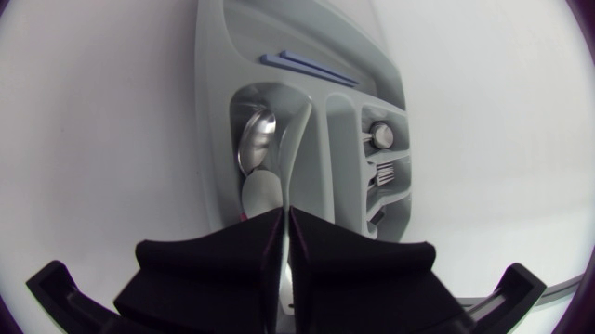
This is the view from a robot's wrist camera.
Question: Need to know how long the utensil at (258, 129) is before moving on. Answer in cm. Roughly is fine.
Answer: Roughly 4 cm.

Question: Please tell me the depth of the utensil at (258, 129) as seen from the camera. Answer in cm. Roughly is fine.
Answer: Roughly 11 cm.

